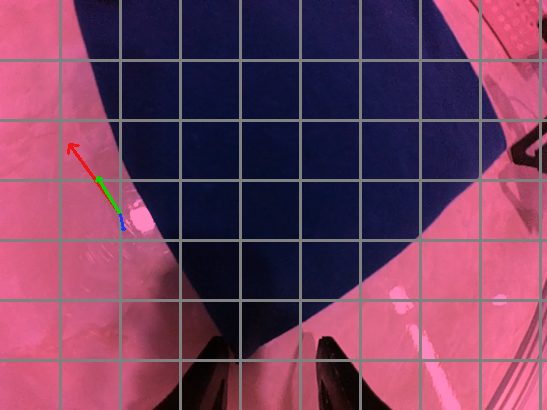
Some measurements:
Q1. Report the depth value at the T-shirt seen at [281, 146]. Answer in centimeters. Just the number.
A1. 11.4

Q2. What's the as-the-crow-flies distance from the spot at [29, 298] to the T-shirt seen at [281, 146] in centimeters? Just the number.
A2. 11.4

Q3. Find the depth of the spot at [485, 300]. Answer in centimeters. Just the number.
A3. 15.0

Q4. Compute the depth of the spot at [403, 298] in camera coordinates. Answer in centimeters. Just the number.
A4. 12.6

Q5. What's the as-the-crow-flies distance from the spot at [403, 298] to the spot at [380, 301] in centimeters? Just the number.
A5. 1.5

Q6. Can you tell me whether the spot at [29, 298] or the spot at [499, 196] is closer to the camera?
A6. spot at [29, 298]

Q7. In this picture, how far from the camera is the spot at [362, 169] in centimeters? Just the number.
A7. 12.4

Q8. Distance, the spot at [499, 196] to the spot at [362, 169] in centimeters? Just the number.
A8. 14.4

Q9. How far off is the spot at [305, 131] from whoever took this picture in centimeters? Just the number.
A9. 11.9

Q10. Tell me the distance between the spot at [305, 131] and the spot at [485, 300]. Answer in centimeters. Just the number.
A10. 16.3

